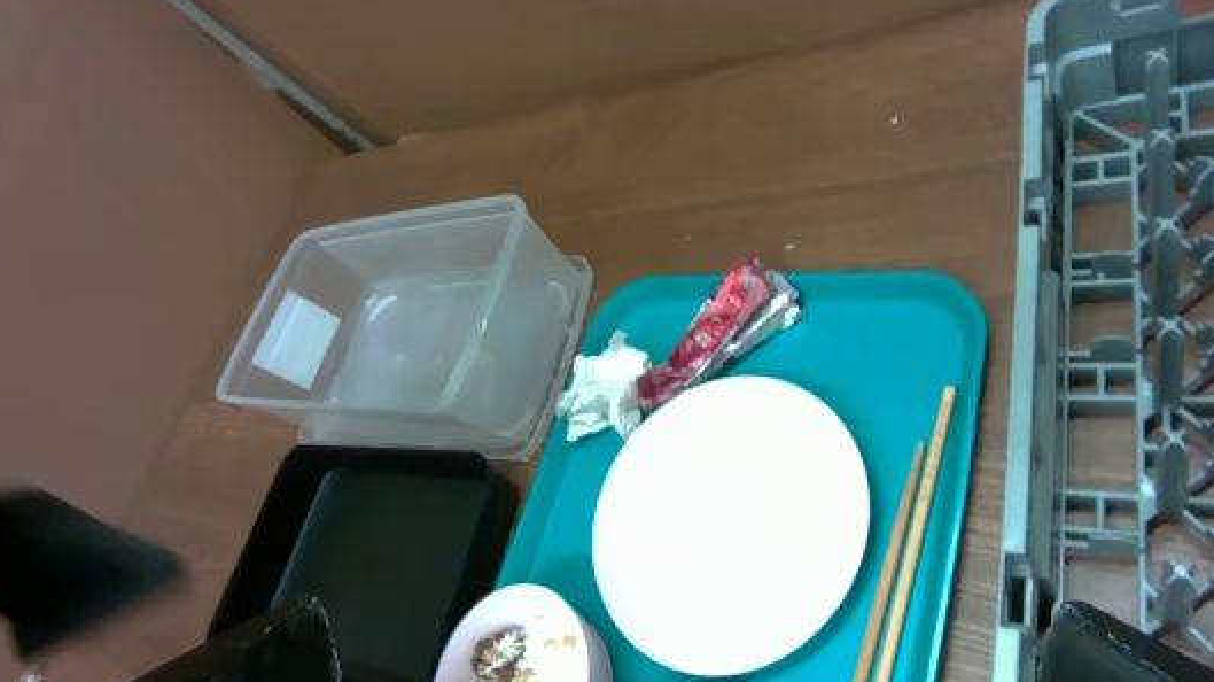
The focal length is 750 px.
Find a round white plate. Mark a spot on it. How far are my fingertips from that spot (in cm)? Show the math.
Where the fingertips would meet: pixel (682, 641), depth ≈ 9.5 cm
Round white plate: pixel (733, 497), depth ≈ 47.7 cm
Forward = object depth - fingertip depth = 47.7 - 9.5 = 38.2 cm
Right of the fingertips ≈ 3.2 cm
Down from the fingertips ≈ 4.8 cm
Distance = √(forward² + right² + down²) = √(38.2² + 3.2² + 4.8²) = 38.6 cm
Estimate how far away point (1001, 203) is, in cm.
48.8
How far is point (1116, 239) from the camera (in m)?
0.433
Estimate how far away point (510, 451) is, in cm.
59.2
